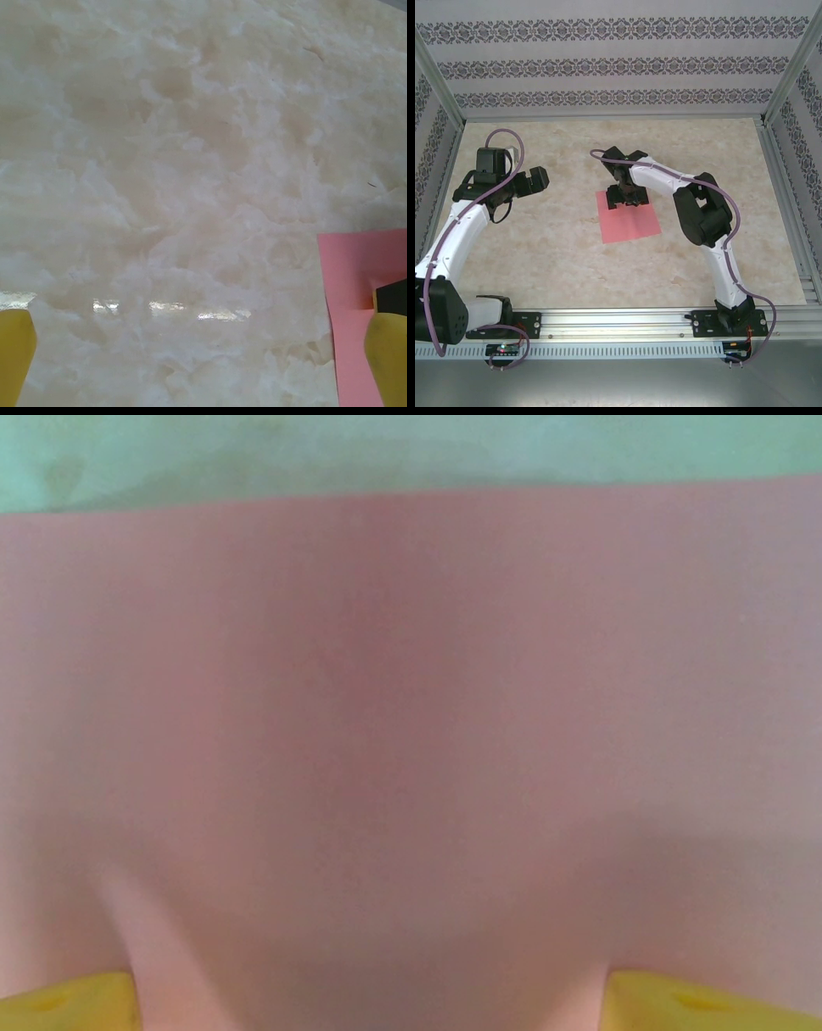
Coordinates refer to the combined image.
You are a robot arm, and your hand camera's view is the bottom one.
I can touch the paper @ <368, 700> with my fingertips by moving 1 millimeter to the left, 47 millimeters up and 3 millimeters forward.
